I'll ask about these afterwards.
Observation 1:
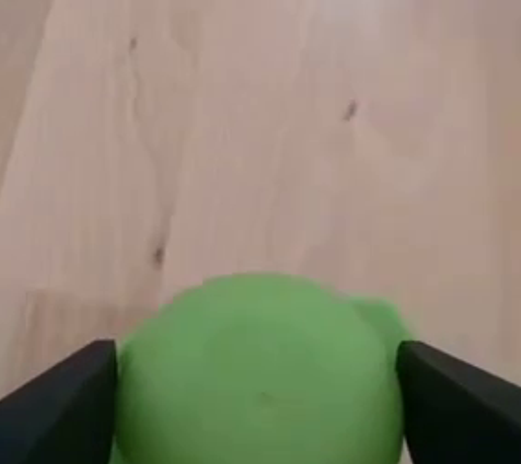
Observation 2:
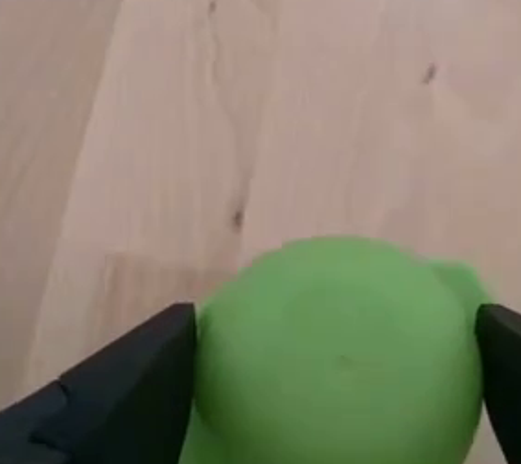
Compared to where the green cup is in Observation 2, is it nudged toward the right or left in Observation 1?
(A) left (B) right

(A) left

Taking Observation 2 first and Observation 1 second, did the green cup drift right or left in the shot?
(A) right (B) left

(B) left

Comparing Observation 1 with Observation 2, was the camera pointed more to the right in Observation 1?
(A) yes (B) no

(A) yes

